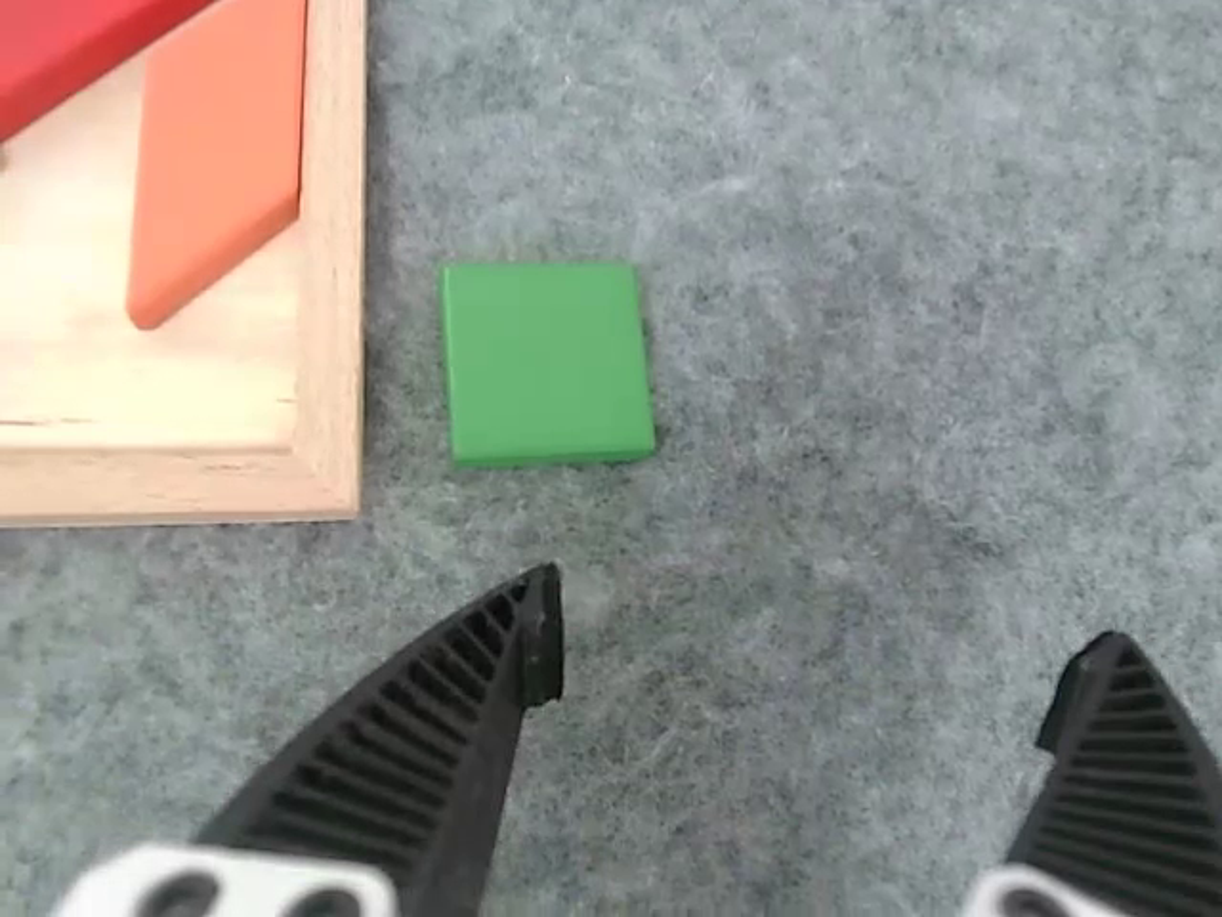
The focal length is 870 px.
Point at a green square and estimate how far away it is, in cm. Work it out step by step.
Location: (545, 363)
Endpoints: (542, 262), (553, 462)
Apparent size = sqrt((553 - 542)^2 + (462 - 262)^2) = 200 px
Real size: about 3.7 cm
Depth = focal length * real size / apparent size = 870 * 3.7 / 200 = 16.1 cm
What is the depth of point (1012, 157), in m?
0.20
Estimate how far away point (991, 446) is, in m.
0.18
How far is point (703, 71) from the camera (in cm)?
18.4
